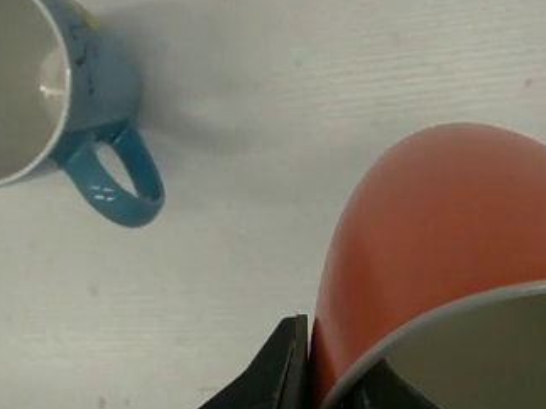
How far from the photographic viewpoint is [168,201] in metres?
0.355

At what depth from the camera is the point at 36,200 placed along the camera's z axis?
14.52 inches

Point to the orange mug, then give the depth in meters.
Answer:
(502, 244), 0.106 meters

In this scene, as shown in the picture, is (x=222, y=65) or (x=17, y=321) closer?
(x=222, y=65)

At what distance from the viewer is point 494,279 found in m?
0.096

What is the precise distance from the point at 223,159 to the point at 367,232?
0.217 meters

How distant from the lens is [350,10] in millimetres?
326

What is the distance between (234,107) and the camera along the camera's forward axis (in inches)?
13.49

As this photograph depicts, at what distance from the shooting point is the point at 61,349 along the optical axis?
0.378 metres

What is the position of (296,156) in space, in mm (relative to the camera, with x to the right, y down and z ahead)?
(12, -24, 340)

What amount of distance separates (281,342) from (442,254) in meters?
0.035

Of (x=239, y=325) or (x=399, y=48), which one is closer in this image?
(x=399, y=48)

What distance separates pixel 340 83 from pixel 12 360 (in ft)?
0.787

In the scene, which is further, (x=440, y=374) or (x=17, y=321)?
(x=17, y=321)

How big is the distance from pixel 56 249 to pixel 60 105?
0.077 meters

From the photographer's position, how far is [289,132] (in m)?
0.339

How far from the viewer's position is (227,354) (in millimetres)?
361

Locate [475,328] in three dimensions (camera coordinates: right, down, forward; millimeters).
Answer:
(50, 31, 159)
